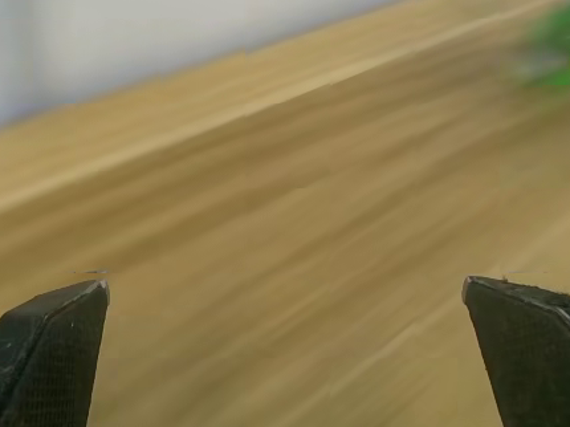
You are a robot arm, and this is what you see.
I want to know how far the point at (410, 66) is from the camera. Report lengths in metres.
0.334 metres
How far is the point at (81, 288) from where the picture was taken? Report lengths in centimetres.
9.0 centimetres
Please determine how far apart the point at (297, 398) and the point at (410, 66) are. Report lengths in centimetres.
23.6 centimetres
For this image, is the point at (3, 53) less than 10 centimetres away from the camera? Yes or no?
no
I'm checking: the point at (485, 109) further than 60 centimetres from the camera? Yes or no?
no
